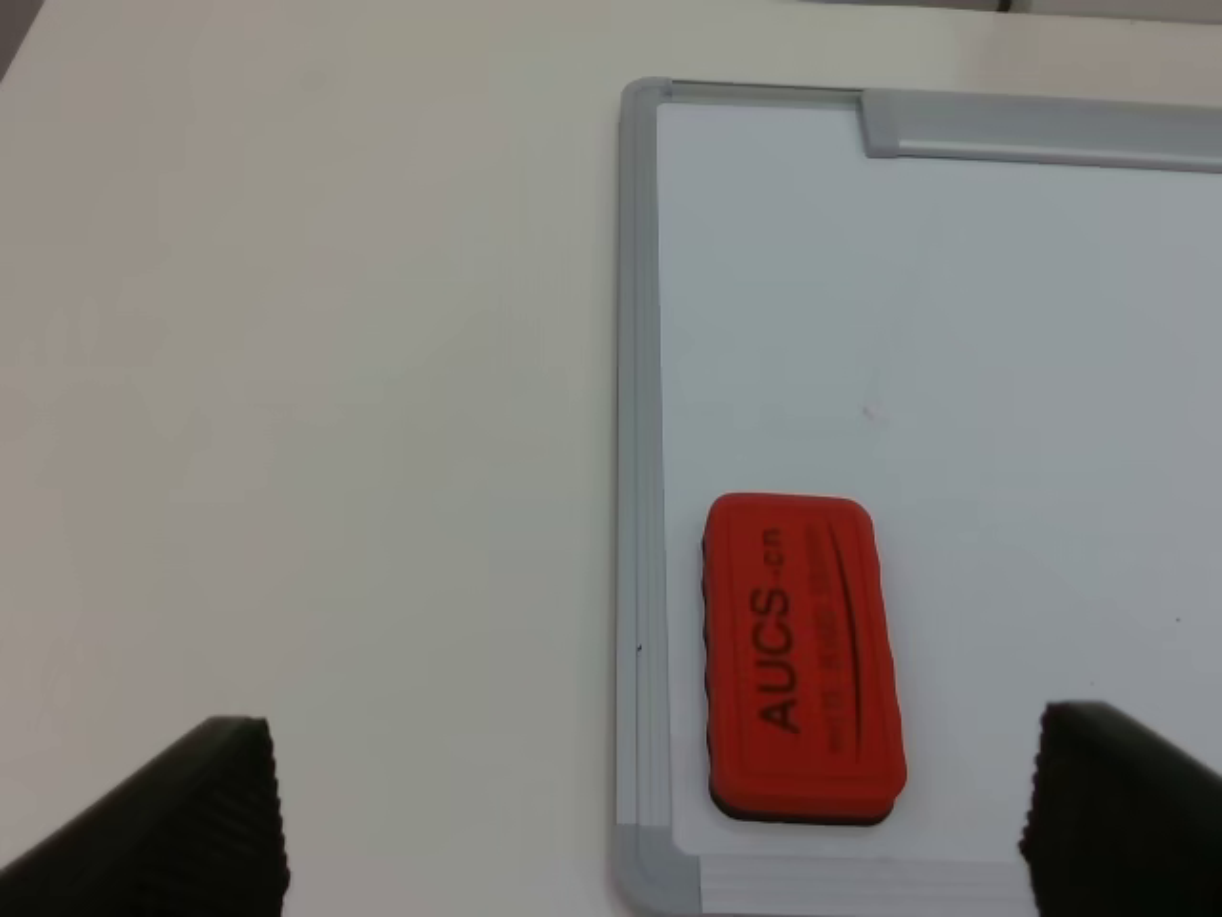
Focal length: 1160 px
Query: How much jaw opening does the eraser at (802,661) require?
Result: Approximately 5.9 centimetres
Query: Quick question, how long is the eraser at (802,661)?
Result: Approximately 11.2 centimetres
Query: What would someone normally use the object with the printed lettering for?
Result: It is normally used to wipe dry-erase marker off a whiteboard.
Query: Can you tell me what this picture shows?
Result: A red eraser with black lettering rests on a grey-framed whiteboard lying on a pale surface, with two dark gripper fingers at the bottom edge.
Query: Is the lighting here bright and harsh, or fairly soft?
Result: Fairly soft and slightly dim.
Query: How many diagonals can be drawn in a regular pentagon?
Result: A regular pentagon has five diagonals.
